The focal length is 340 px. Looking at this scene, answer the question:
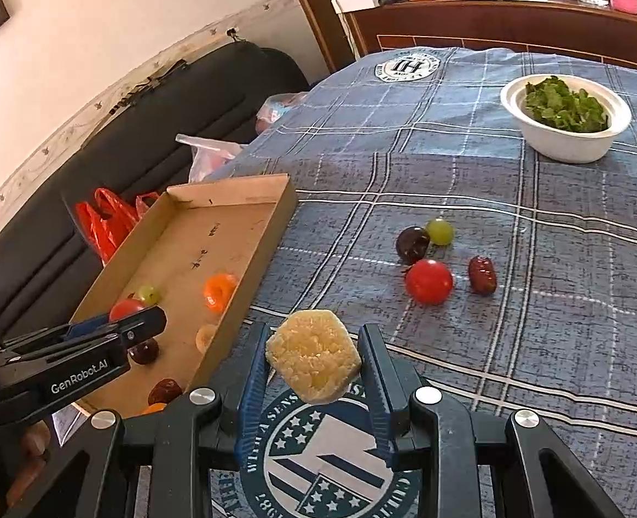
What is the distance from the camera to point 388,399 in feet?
0.258

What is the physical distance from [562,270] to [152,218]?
1.526 ft

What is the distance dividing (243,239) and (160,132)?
3.195ft

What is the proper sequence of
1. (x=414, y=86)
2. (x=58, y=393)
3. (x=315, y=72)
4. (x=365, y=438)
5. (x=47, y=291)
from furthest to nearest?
(x=315, y=72) → (x=47, y=291) → (x=414, y=86) → (x=365, y=438) → (x=58, y=393)

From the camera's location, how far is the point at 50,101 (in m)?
0.940

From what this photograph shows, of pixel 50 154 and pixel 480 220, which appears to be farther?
pixel 50 154

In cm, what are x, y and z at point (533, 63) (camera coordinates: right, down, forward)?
(36.7, -32.3, 41.2)

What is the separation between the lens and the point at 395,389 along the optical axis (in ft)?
0.271

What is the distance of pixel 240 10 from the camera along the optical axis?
1219mm

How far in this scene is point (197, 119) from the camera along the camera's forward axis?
112.5cm

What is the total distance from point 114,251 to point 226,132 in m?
0.597

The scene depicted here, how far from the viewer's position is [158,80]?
112.9 cm

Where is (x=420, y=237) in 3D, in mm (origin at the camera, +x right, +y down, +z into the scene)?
(79, -16, 254)

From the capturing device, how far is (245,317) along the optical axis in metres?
0.292

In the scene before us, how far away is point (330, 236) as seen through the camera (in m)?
0.323

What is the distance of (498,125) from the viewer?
0.348 metres

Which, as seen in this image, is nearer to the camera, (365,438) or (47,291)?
(365,438)

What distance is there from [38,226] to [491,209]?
1.371 metres

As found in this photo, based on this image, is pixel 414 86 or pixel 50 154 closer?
pixel 414 86

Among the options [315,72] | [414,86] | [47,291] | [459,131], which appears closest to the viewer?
[459,131]

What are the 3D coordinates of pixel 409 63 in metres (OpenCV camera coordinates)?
(0.173, -0.365, 0.543)

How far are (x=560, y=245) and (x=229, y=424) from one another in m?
0.261

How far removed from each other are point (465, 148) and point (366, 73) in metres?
0.336
